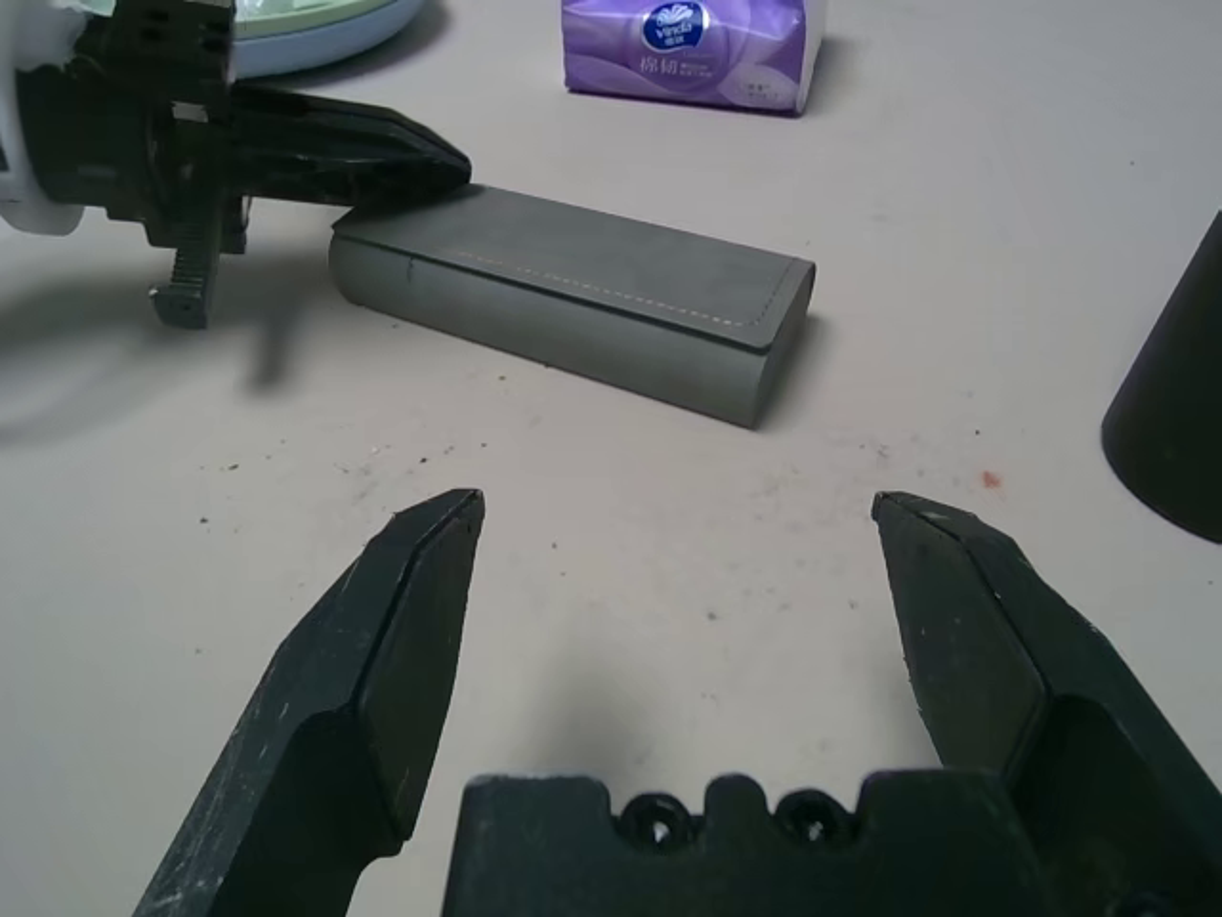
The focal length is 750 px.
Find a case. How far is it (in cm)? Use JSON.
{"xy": [571, 298], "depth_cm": 21.5}
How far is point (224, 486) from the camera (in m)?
0.202
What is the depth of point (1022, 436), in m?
0.210
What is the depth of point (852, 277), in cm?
26.2
